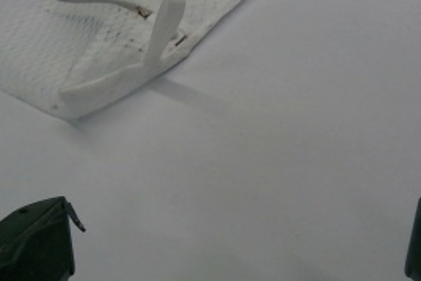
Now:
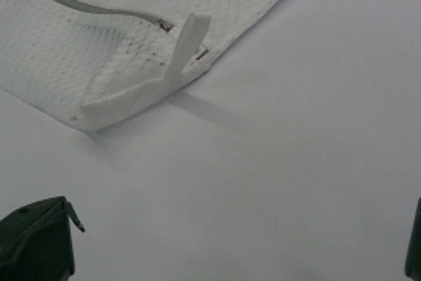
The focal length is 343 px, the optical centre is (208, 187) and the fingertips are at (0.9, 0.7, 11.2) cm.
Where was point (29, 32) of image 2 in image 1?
[7, 22]
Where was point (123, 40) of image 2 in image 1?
[101, 27]
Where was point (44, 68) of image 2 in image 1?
[24, 58]
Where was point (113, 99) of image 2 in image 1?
[92, 86]
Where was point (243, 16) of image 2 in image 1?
[220, 1]
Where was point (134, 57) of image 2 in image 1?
[112, 44]
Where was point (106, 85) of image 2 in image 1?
[84, 72]
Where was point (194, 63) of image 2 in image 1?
[172, 49]
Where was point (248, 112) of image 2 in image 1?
[228, 96]
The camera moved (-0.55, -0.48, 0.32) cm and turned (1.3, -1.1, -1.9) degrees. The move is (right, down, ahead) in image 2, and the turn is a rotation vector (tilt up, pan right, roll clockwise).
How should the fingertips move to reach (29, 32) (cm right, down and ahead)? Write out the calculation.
In image 1: (7, 22)
Lens distortion: small
With the camera's turn undone = (7, 22) rotated by (-1.3, 1.1, 1.9) degrees = (23, 27)
Parallax in x = 23 - 29 = -6 px, too small to triangulate
Estimated depth ≈ 22.7 cm
Right of the camera ≈ -12.0 cm
Down from the camera ≈ -10.4 cm
Offset = (right, down, depth) - fingertips = (-12.0, -10.4, 22.7) - (0.9, 0.7, 11.2) = (-12.9, -11.1, 11.5) cm
Is that point where the fingertips would close? no
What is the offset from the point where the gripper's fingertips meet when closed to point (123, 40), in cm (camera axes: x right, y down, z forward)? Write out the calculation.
In image 1: (101, 27)
Lens distortion: small
With the camera's turn undone = (101, 27) rotated by (-1.3, 1.1, 1.9) degrees = (114, 34)
Parallax in x = 114 - 123 = -9 px, too small to triangulate
Estimated depth ≈ 19.3 cm
Right of the camera = (x - centre x) · depth / focal length = (123 - 208) · 19.3 / 343 = -4.8 cm
Down from the camera = (y - centre y) · depth / focal length = (40 - 187) · 19.3 / 343 = -8.3 cm
Offset = (right, down, depth) - fingertips = (-4.8, -8.3, 19.3) - (0.9, 0.7, 11.2) = (-5.7, -9.0, 8.1) cm
Is that point where the fingertips would close? no
